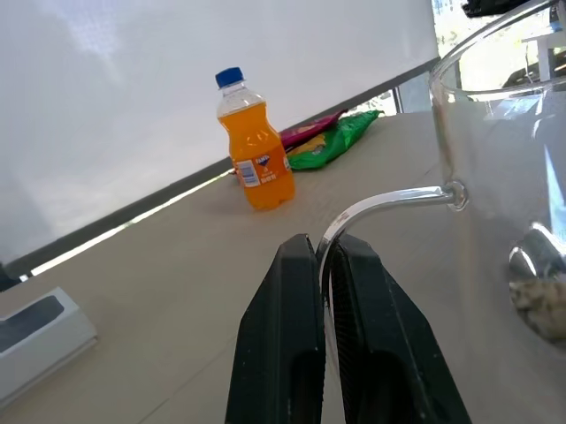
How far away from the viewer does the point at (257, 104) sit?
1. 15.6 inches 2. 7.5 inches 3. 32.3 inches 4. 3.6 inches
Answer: 1
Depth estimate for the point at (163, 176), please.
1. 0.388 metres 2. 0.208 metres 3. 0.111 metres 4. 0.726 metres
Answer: 4
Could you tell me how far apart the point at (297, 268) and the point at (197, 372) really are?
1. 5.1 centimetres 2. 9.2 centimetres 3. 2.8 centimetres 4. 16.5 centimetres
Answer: 4
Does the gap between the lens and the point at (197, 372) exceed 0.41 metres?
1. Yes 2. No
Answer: 2
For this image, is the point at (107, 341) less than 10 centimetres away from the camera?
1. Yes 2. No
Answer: 2
